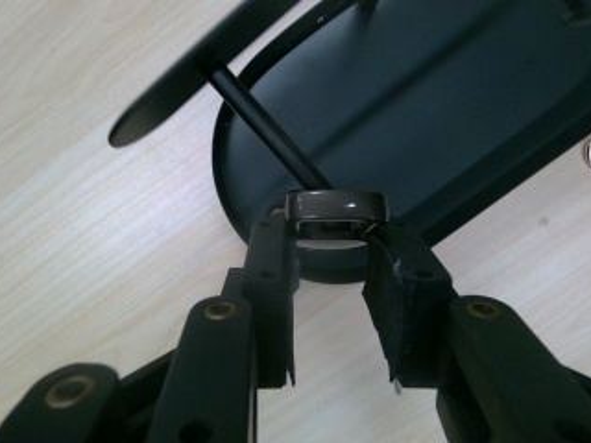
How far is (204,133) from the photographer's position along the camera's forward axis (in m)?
0.257

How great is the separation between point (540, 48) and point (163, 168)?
0.826 ft

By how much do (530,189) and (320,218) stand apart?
0.730ft

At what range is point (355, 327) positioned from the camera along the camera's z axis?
280 mm

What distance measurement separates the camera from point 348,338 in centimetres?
28.2

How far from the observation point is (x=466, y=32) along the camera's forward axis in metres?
0.249

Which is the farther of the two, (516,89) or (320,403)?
(320,403)

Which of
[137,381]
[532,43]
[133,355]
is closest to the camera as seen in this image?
[137,381]

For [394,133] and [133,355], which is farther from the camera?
[133,355]

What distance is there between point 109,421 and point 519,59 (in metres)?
0.290

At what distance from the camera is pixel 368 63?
251 mm

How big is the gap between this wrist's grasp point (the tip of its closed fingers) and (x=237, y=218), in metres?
0.159

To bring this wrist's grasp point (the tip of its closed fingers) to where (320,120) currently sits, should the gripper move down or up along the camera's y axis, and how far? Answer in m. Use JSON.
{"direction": "up", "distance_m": 0.071}

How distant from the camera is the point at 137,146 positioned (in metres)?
0.257

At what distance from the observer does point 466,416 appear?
0.067 metres

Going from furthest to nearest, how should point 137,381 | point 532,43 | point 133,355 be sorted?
1. point 133,355
2. point 532,43
3. point 137,381

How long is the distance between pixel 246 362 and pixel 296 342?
23.2cm

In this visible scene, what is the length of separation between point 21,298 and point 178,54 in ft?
0.647

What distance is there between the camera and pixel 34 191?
260 mm

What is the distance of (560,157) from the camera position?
265 millimetres

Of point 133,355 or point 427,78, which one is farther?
point 133,355

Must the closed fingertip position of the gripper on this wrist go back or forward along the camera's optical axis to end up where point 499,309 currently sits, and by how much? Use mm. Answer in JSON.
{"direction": "back", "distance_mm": 40}

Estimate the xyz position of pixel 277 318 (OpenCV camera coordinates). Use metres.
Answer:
(-0.003, 0.019, 0.077)

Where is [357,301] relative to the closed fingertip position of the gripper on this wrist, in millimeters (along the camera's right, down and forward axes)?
(34, 49, 165)

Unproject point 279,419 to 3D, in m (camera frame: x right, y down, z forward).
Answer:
(-0.012, 0.145, 0.290)

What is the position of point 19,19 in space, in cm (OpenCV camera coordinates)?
(-17.2, -12.6, 24.3)

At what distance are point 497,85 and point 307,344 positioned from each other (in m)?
0.213
